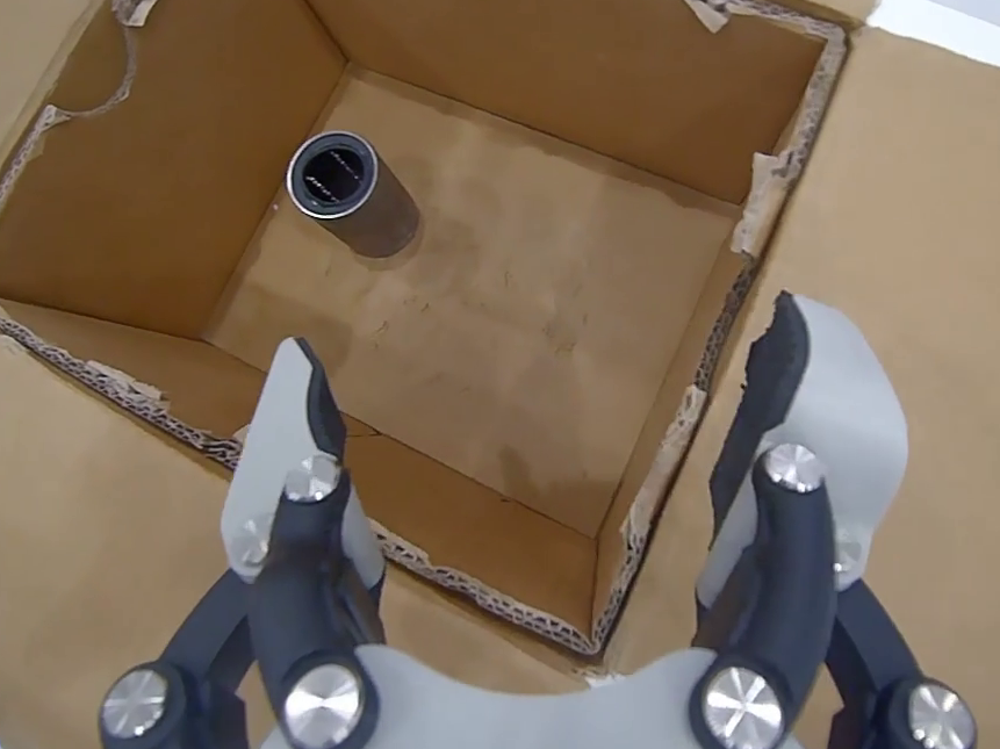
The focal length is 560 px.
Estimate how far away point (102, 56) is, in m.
0.240
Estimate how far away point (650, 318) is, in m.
0.330
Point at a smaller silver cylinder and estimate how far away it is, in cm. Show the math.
Position in the image: (368, 228)
Endpoints: (324, 225), (385, 165)
Size in pixels = √((385 − 324)² + (225 − 165)²) = 86 px
Actual size ≈ 4.5 cm
Depth = focal length × actual size ÷ size in pixels = 560 × 4.5 ÷ 86 = 29.3 cm
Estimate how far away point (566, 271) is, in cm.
34.2
